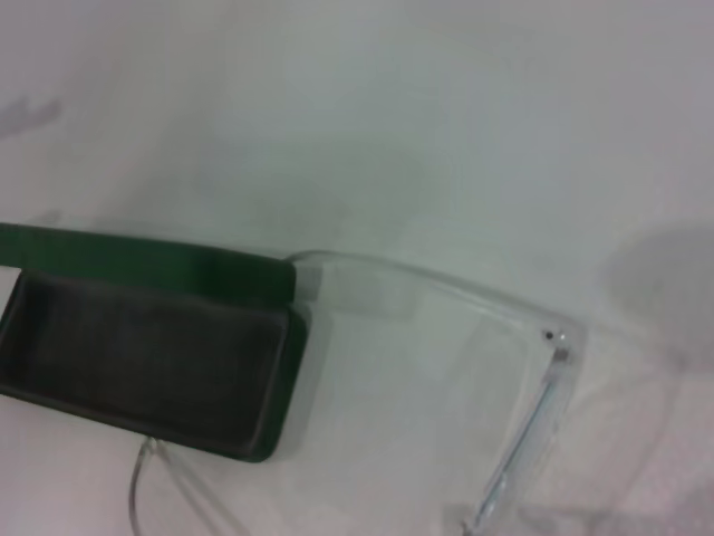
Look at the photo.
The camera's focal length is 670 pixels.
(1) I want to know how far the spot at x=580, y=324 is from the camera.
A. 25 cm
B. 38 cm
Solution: A
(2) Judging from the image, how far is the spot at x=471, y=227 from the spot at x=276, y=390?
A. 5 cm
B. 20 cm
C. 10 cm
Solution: C
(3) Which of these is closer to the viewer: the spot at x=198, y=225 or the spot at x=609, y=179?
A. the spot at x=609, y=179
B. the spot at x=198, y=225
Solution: A
